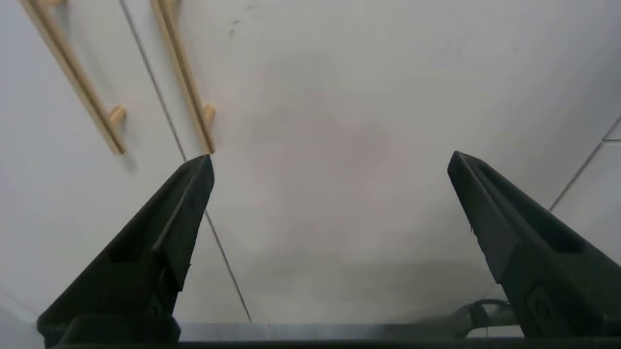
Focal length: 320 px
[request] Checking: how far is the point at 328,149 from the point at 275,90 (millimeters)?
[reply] It's about 72 millimeters.
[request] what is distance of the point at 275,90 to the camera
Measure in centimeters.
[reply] Looks like 23.3 centimeters.
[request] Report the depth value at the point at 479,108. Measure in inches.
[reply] It's roughly 9.7 inches from the lens.
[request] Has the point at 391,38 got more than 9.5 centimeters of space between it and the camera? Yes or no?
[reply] yes
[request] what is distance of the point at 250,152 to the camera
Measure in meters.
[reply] Approximately 0.276 meters.
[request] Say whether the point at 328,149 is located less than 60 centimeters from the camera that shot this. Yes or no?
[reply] yes
